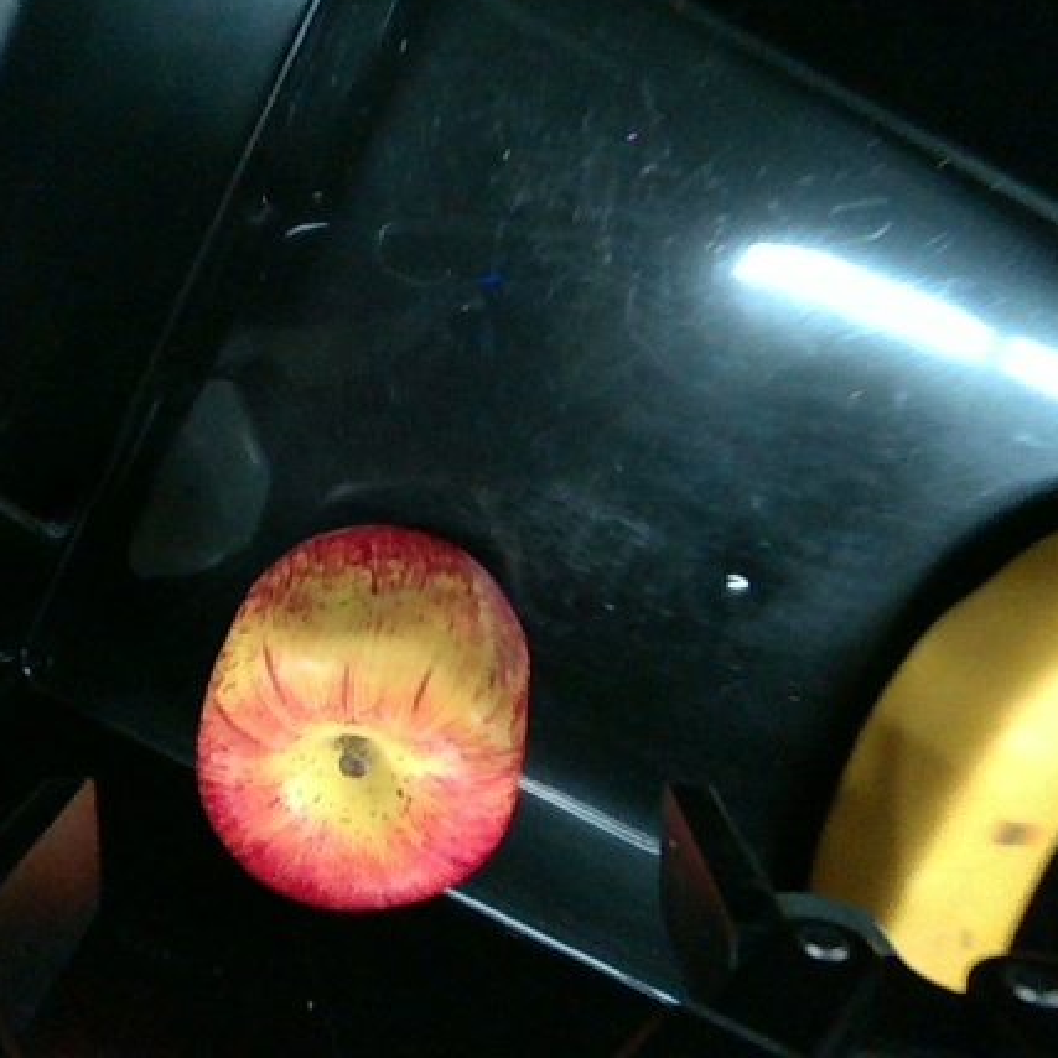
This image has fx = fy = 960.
(1) To approach the apple from the side facing the banana, do I come in from the right or left, in the camera view?
Solution: right
(2) Tapping the banana on its right side as the camera sees it: will that move the banana away from the apple?
Solution: no
